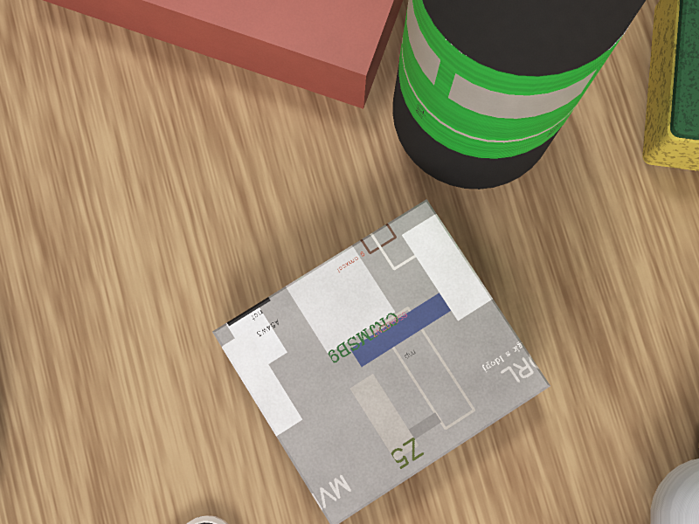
Need depth of the surface at column 550, row 155 from the camera. Use cm. Round it. Spell it out.
Thirty-nine centimetres
The surface at column 499, row 320 is how far from the camera (cm)? Round it. Spell it out.
Thirty-five centimetres
Give me the depth of the box seen at column 380, row 361. Use cm. Round it. Spell it out.
Thirty-five centimetres
Given 70 centimetres, is the surface at column 404, row 69 nearer the camera than that? Return a boolean.
True
Less than 17 centimetres between the lens and the surface at column 128, row 375? Return a boolean.
False
What depth does the camera see the surface at column 282, row 433 at (cm)? Round it. Spell it out.
Thirty-five centimetres
From the camera, how far is the surface at column 216, row 518 (cm)? Round it. Spell it out.
Thirty-six centimetres
